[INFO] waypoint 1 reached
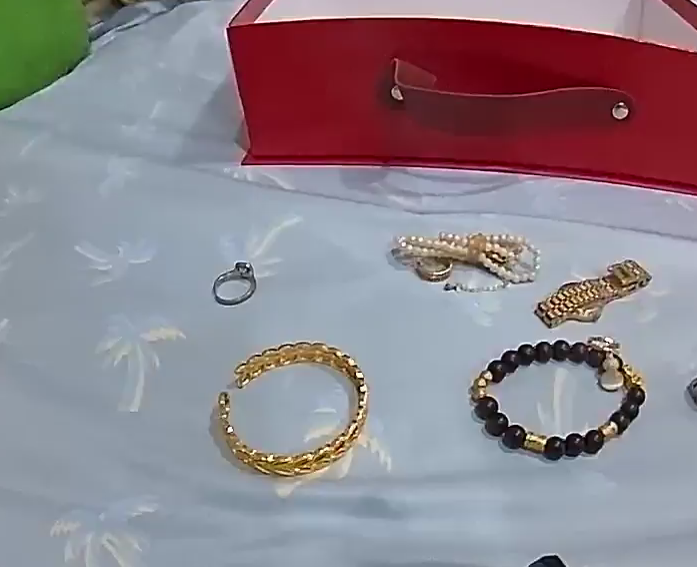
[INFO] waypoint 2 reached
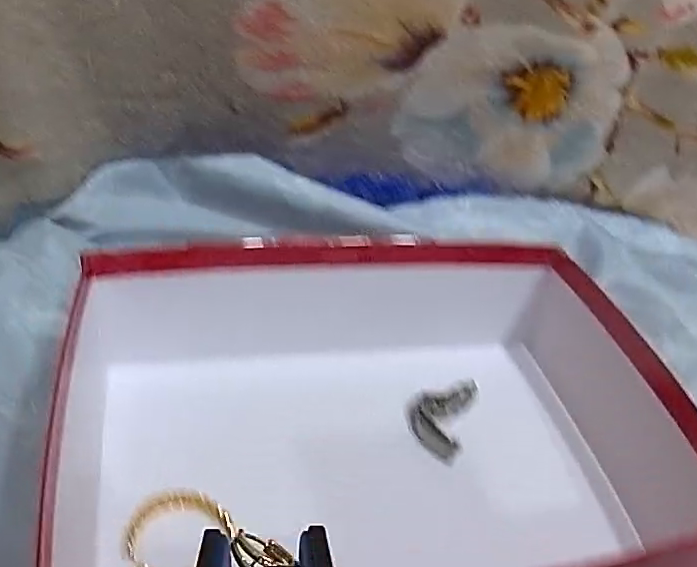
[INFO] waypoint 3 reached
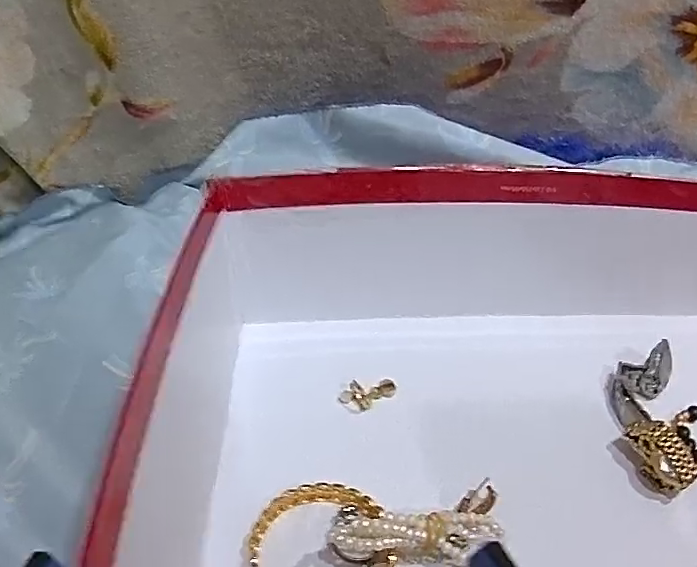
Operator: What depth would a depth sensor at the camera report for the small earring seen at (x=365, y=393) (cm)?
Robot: approx. 30.1 cm
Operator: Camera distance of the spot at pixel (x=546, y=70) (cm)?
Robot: approx. 44.1 cm
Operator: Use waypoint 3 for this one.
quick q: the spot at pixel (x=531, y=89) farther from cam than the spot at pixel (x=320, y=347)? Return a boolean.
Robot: true
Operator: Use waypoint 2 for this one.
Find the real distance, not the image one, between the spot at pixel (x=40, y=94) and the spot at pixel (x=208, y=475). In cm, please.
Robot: approx. 33.4 cm
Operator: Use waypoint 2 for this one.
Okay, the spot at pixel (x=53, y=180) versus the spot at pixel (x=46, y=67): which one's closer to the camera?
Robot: the spot at pixel (x=46, y=67)
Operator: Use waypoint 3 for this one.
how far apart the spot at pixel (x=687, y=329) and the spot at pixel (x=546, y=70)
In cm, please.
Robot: approx. 21.8 cm
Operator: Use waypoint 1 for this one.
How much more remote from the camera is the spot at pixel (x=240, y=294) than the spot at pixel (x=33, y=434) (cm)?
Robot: approx. 6.0 cm
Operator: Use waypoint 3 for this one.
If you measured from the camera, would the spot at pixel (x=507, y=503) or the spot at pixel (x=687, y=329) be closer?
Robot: the spot at pixel (x=507, y=503)
